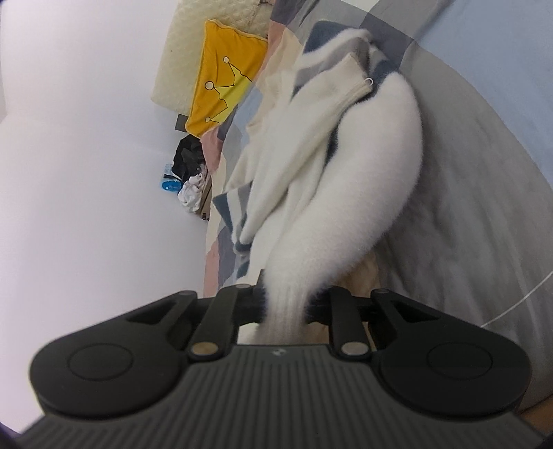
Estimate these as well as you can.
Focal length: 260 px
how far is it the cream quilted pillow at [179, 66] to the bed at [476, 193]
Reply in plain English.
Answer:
Measured in 3D, the distance from the cream quilted pillow at [179, 66] to the bed at [476, 193] is 137.7cm.
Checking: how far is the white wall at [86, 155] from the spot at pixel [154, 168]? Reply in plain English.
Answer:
The real-world distance between the white wall at [86, 155] and the spot at pixel [154, 168] is approximately 53.9cm.
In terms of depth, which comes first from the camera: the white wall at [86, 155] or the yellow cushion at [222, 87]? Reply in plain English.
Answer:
Comparing the white wall at [86, 155] and the yellow cushion at [222, 87], the smaller distance from the camera belongs to the yellow cushion.
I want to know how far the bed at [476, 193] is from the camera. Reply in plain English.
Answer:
Judging by eye, the bed at [476, 193] is 13.9cm from the camera.
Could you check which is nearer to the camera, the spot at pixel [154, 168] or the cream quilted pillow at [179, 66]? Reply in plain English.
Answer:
When the spot at pixel [154, 168] and the cream quilted pillow at [179, 66] are compared by distance to the camera, the closer is the cream quilted pillow at [179, 66].
